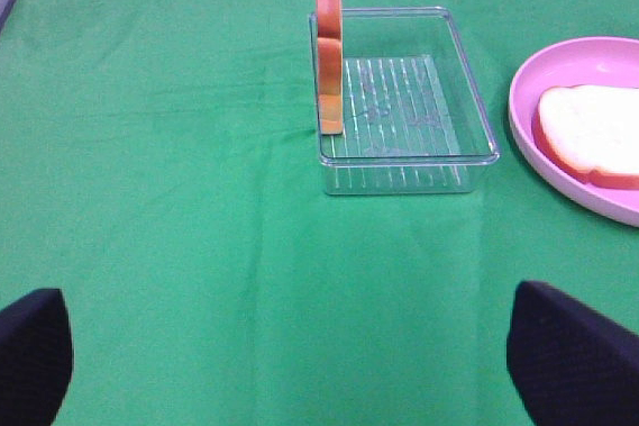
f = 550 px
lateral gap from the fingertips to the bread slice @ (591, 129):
Right by 9.9 in.
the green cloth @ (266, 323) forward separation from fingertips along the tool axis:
8.6 in.
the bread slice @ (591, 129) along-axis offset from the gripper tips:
13.1 in.
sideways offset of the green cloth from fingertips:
Left by 0.5 in.
